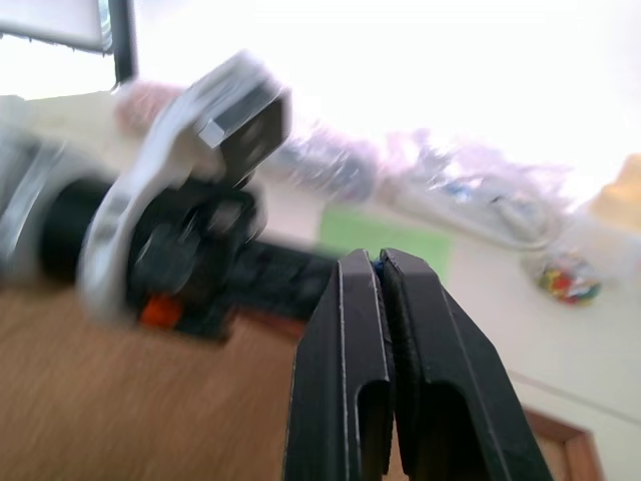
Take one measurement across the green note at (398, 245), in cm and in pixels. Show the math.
Physical size ≈ 13.8 cm
Endpoints: (322, 223), (448, 260)
Size in pixels = √((448 − 322)² + (260 − 223)²) = 131 px
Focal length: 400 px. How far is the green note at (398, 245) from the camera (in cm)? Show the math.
Depth = focal length × physical size / size in pixels = 400 × 13.8 / 131 = 42.1 cm
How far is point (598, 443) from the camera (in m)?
0.24
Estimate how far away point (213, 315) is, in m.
0.13
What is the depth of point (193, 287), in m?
0.13
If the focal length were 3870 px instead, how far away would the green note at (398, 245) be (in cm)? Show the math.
Depth = focal length × physical size / size in pixels = 3870 × 13.8 / 131 = 407.7 cm
